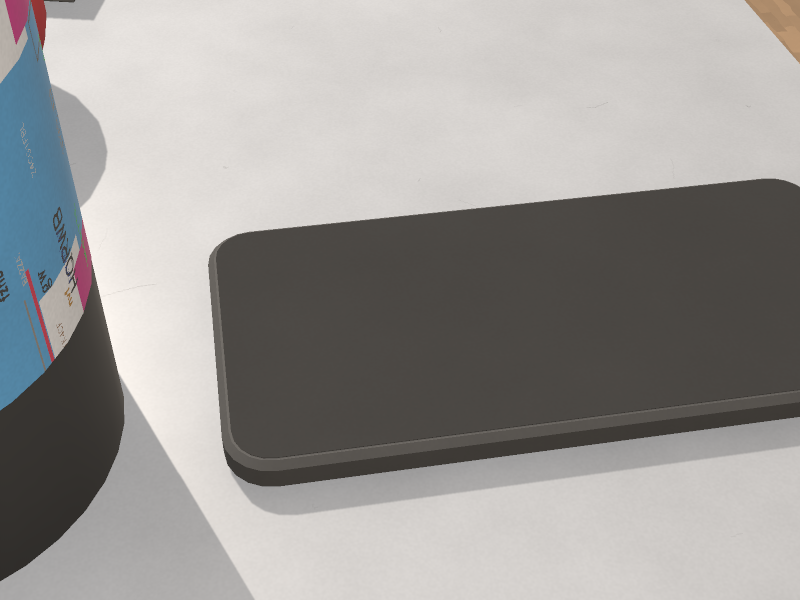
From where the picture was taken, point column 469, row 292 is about twenty-six centimetres away.
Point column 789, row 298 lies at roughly twenty-six centimetres from the camera.
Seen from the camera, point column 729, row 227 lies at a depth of twenty-eight centimetres.
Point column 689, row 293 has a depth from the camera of twenty-six centimetres.
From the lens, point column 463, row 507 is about twenty-two centimetres away.
